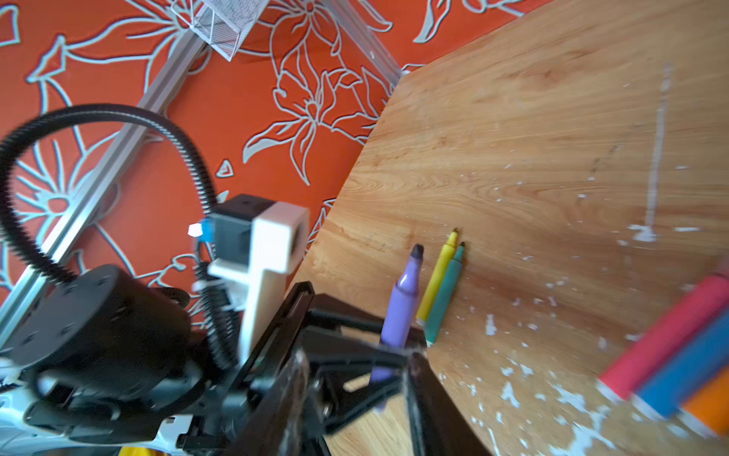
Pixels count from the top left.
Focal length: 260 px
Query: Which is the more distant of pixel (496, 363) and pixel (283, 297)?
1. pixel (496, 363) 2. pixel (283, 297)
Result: 1
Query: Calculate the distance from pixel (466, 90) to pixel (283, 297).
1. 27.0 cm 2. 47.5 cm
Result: 2
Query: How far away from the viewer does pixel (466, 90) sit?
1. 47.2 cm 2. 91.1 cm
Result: 1
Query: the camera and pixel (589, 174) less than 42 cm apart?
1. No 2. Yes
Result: 2
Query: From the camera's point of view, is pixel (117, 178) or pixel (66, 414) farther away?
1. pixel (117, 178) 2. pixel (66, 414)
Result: 1
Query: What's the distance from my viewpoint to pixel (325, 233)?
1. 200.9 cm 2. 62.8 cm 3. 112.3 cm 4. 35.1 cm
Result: 2
